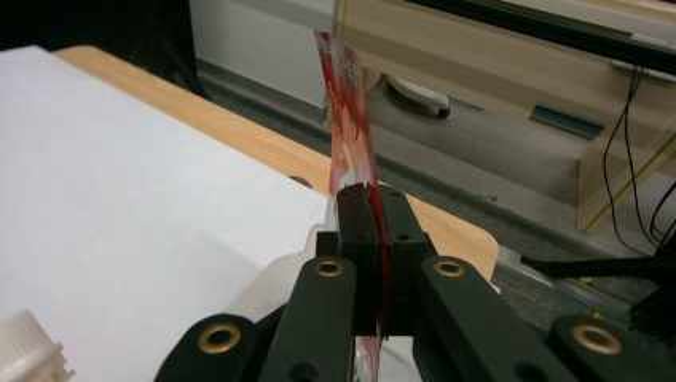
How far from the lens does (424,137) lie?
1664 mm

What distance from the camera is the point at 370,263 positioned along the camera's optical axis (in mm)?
79

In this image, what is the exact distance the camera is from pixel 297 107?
166.2cm

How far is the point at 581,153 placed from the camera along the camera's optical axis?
68.57 inches

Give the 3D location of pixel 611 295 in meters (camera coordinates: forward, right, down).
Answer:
(1.119, 0.894, 0.342)

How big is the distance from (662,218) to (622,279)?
10.25 inches

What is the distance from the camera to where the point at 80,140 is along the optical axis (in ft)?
1.38

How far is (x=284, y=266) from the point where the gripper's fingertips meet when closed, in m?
0.17

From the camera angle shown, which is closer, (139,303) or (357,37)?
(139,303)

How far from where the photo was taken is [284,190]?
0.40 meters

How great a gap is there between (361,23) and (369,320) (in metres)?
1.41

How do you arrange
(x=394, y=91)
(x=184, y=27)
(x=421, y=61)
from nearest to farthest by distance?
1. (x=421, y=61)
2. (x=184, y=27)
3. (x=394, y=91)

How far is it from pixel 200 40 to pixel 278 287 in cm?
177.5

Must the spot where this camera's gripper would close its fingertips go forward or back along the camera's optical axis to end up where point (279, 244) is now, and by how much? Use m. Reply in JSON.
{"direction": "forward", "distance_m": 0.229}

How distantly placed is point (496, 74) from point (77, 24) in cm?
144.8

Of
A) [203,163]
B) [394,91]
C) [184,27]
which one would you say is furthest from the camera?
[394,91]

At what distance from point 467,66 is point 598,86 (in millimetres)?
396

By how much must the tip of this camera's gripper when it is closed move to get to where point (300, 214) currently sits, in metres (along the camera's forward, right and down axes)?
(0.262, -0.048, 0.019)

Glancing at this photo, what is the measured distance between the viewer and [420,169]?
148.3 centimetres

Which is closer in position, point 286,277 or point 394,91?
point 286,277

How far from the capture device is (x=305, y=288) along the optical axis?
0.07 m

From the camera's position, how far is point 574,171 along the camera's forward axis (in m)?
1.62

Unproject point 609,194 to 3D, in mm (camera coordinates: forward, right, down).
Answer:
(1188, 943, 15)

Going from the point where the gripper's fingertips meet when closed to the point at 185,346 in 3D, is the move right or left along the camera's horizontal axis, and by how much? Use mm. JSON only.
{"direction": "left", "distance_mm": 33}

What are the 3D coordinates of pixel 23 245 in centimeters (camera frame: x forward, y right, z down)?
(30.5, -27.9, 4.9)

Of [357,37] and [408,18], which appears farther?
[357,37]

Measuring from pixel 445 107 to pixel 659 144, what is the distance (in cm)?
88.7
